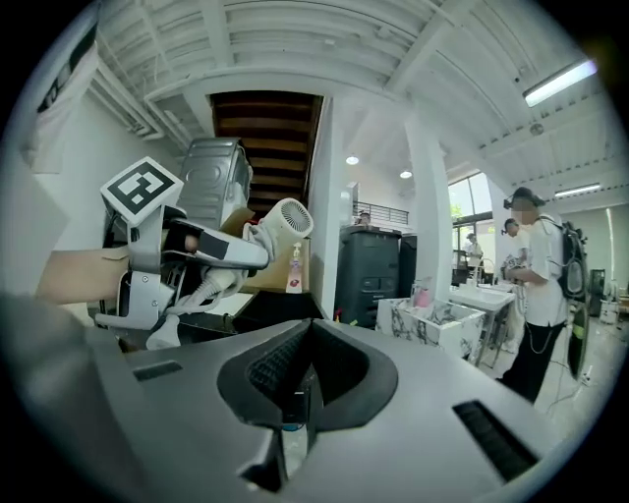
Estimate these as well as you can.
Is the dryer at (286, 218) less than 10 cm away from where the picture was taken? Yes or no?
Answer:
No.
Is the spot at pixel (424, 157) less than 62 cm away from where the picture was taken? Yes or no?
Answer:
No.
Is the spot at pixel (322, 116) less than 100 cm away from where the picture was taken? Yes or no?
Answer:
No.
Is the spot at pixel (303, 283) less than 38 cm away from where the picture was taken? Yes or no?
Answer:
No.
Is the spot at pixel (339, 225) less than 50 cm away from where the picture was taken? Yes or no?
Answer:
No.
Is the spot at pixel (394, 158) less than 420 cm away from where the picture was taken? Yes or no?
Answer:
Yes.
